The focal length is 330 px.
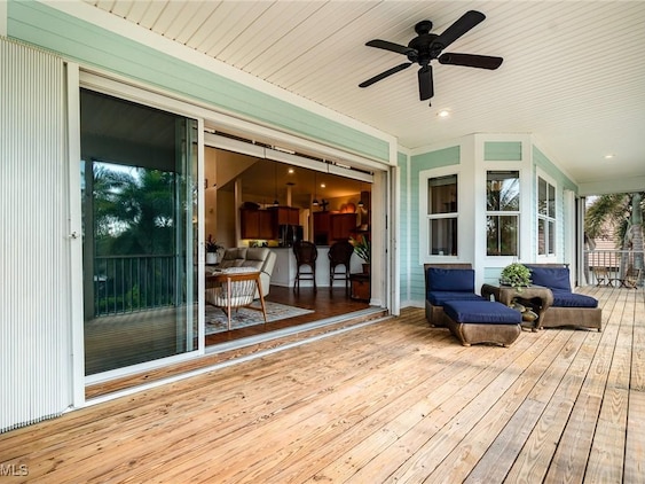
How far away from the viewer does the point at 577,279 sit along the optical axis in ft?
31.1

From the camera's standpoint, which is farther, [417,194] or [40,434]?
[417,194]

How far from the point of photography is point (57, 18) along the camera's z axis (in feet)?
7.53

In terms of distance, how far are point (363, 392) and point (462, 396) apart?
742 mm

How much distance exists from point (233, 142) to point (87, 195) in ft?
5.17

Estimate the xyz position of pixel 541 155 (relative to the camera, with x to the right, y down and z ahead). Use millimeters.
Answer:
(3980, -1574, 6120)

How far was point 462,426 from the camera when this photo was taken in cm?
212

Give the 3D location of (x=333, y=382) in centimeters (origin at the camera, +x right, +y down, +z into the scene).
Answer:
(9, 118, 278)

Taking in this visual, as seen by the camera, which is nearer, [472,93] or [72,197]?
[72,197]

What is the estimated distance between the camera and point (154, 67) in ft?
8.96

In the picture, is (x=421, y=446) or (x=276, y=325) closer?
(x=421, y=446)

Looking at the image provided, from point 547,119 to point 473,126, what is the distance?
962 millimetres

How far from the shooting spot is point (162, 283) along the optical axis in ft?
9.37

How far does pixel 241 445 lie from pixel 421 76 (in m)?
3.06

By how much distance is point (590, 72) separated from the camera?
348 cm

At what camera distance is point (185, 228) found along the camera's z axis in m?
2.99

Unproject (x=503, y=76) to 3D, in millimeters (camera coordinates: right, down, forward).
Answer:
(1909, -1748, 3541)

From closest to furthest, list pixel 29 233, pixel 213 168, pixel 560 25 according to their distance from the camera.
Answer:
pixel 29 233, pixel 560 25, pixel 213 168

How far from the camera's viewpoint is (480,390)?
104 inches

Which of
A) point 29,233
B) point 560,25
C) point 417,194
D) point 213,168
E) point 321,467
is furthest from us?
point 213,168

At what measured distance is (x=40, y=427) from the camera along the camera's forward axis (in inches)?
81.0

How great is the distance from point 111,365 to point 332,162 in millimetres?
3688

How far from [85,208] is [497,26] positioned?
11.6ft
